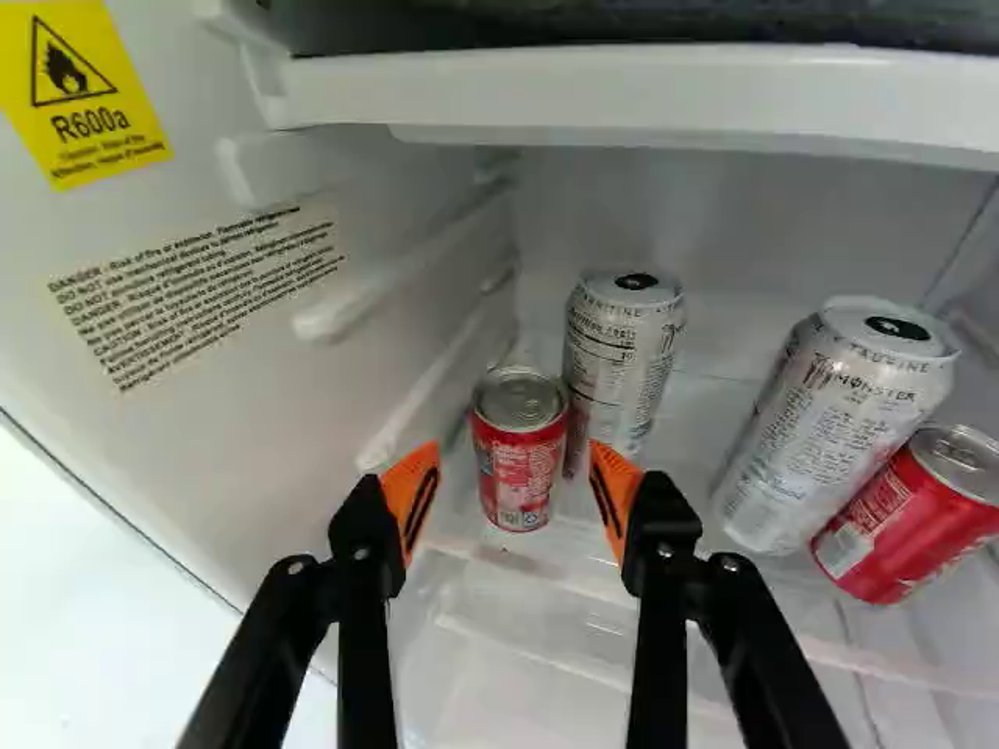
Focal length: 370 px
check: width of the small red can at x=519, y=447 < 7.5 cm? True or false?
True
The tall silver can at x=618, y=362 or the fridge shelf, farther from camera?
The tall silver can
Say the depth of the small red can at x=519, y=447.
20.2 cm
